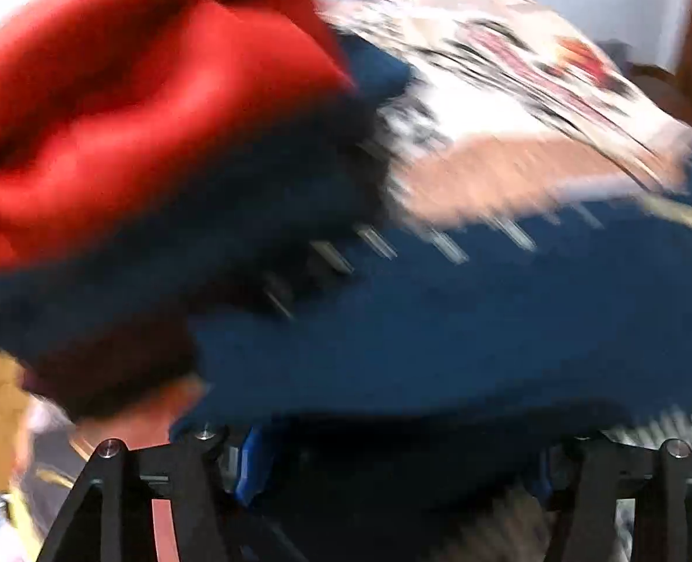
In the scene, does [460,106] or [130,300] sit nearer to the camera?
[130,300]

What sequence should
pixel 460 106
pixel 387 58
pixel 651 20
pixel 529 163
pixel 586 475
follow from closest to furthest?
pixel 586 475, pixel 387 58, pixel 529 163, pixel 460 106, pixel 651 20

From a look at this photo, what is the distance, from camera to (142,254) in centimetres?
11.3

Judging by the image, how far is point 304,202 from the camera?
128mm

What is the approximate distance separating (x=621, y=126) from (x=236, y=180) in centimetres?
39.6

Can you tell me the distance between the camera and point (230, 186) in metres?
0.11

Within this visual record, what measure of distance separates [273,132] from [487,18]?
1.671ft

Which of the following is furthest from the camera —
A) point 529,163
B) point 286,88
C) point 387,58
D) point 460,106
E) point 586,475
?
point 460,106

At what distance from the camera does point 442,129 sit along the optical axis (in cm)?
24.5

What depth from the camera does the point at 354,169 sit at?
133mm

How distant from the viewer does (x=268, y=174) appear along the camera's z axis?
112mm

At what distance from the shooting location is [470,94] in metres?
0.27

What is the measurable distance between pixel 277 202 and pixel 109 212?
6.1 centimetres

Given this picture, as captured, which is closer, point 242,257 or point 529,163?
point 242,257

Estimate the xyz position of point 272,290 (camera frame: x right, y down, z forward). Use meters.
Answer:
(-0.031, 0.004, 0.148)

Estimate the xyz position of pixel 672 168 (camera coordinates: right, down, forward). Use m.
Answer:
(0.305, -0.107, 0.219)

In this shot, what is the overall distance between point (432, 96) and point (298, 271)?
0.715ft

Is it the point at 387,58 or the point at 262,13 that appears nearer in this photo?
the point at 262,13

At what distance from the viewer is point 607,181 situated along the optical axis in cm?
20.2

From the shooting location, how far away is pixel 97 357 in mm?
141

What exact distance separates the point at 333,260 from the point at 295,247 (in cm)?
1.7

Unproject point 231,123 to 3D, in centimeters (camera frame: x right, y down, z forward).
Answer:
(-2.9, -3.8, 7.9)

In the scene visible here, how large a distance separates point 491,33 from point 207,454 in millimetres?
552
